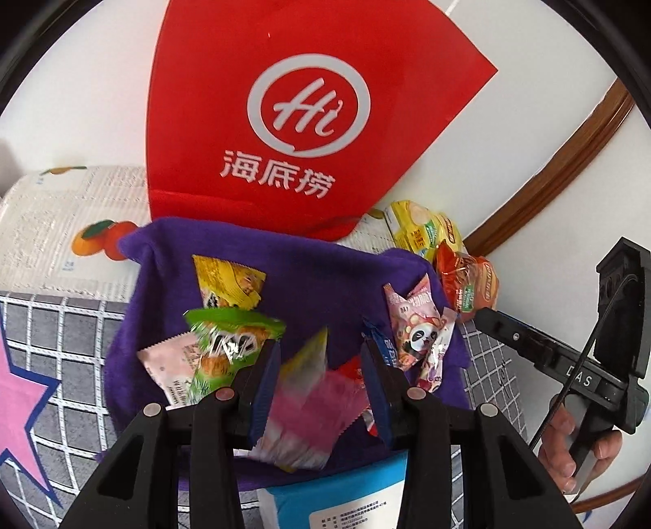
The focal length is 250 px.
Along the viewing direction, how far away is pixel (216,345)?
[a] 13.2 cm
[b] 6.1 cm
a
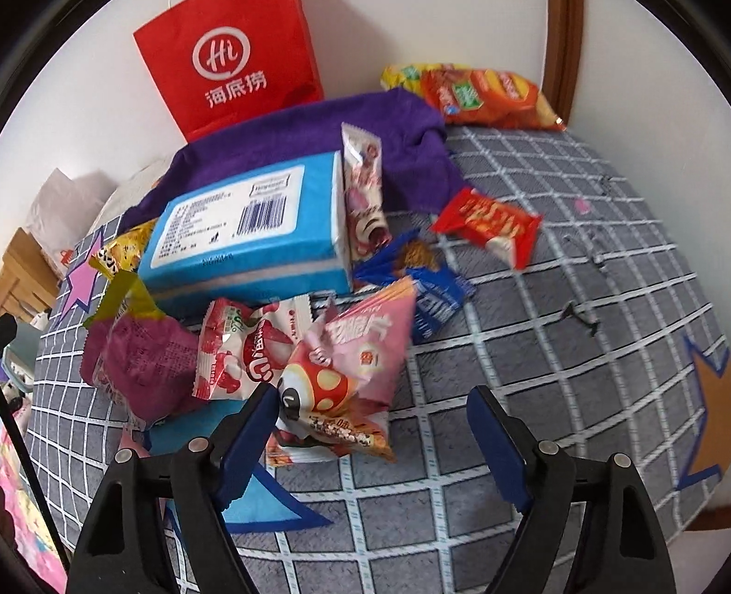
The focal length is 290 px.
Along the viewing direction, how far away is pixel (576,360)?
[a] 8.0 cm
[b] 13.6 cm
b
